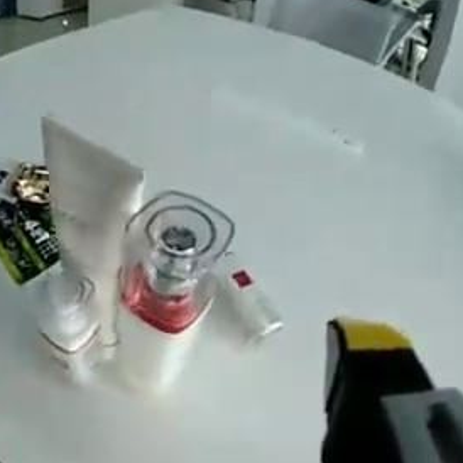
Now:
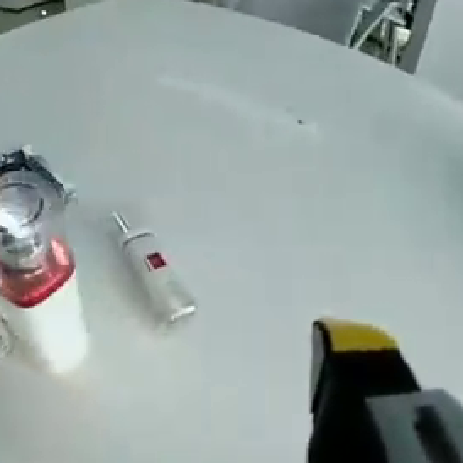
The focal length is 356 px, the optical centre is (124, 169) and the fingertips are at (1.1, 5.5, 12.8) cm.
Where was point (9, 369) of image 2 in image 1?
[97, 391]
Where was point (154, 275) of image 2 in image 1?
[243, 293]
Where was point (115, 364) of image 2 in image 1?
[205, 380]
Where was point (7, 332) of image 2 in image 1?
[109, 357]
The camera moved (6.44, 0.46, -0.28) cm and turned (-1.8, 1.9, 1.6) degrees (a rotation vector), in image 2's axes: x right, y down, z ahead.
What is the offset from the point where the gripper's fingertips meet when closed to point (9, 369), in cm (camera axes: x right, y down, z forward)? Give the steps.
Match in image 1: (97, 391)
Lens distortion: too large to triangulate
Estimated depth ~ 22.7 cm
Right of the camera ~ -8.7 cm
Down from the camera ~ 15.1 cm
From the fingertips = (right, down, depth) - fingertips = (-8.7, 15.1, 22.7) - (1.1, 5.5, 12.8) = (-9.8, 9.6, 9.9) cm
Would the fingertips close on that exact spot? no
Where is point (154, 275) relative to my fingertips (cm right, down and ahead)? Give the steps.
Match in image 1: (243, 293)
Lens distortion: too large to triangulate
Estimated depth ~ 26.7 cm
Right of the camera ~ 2.4 cm
Down from the camera ~ 8.3 cm
From the fingertips = (right, down, depth) - fingertips = (2.4, 8.3, 26.7) - (1.1, 5.5, 12.8) = (1.3, 2.8, 13.9) cm
Would the fingertips close on that exact spot? no
